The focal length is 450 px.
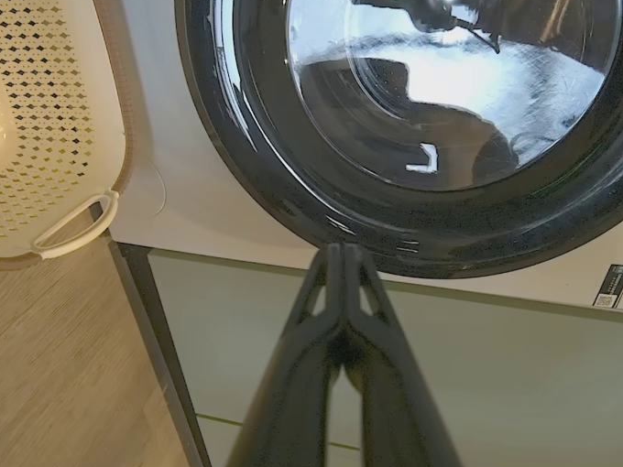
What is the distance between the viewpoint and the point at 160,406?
3.138 ft

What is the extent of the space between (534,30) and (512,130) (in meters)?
0.094

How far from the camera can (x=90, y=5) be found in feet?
1.422

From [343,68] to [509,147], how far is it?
18.6cm

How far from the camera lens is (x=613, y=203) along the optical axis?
38.9cm

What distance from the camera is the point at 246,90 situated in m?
0.438

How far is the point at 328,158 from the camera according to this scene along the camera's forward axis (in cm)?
46.8

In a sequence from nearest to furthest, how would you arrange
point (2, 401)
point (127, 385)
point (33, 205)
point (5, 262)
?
point (5, 262), point (33, 205), point (2, 401), point (127, 385)

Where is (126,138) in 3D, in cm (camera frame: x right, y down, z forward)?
(-20.1, -10.4, 50.1)

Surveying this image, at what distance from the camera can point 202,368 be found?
2.624 feet

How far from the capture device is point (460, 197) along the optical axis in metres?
0.462

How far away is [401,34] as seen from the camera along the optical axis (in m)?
0.413

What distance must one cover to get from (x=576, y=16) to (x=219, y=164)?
398 millimetres

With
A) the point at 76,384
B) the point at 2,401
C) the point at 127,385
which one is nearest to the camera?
the point at 2,401

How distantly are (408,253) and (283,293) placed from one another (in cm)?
21.3

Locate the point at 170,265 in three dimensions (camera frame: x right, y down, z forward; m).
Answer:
(-0.199, 0.044, 0.666)

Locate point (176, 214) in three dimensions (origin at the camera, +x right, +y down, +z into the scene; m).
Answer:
(-0.175, -0.025, 0.605)

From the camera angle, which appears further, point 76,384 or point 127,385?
point 127,385

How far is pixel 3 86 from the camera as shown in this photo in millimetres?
489

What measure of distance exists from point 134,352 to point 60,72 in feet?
1.708

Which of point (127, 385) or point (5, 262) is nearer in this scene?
point (5, 262)

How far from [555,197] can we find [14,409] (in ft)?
2.201
